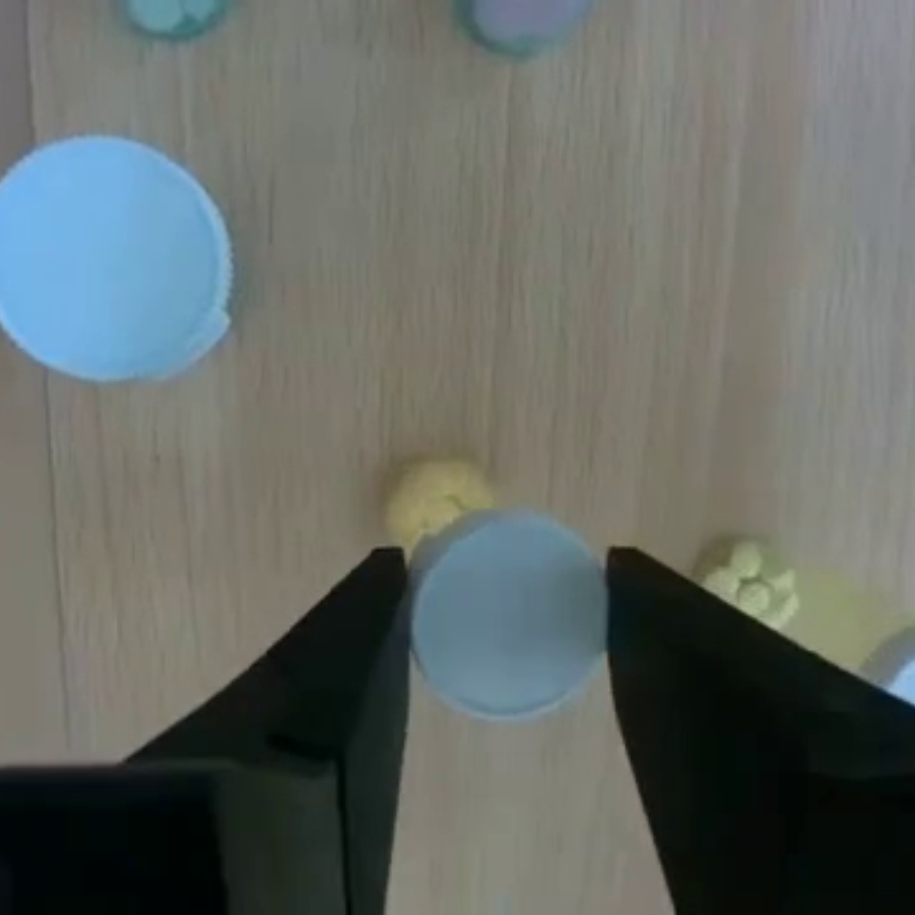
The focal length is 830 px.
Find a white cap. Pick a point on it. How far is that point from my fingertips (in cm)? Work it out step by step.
Where the fingertips would meet: at (527, 592), depth ≈ 10.9 cm
White cap: at (105, 250), depth ≈ 8.9 cm
Ahead = object depth - fingertip depth = 8.9 - 10.9 = -2.0 cm
Right of the fingertips ≈ -4.7 cm
Down from the fingertips ≈ -4.0 cm
Straight-line distance = √(ahead² + right² + down²) = √((-2.0)² + (-4.7)² + (-4.0)²) = 6.5 cm
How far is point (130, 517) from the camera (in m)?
0.153
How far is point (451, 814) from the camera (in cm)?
17.2
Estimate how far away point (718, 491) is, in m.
0.170
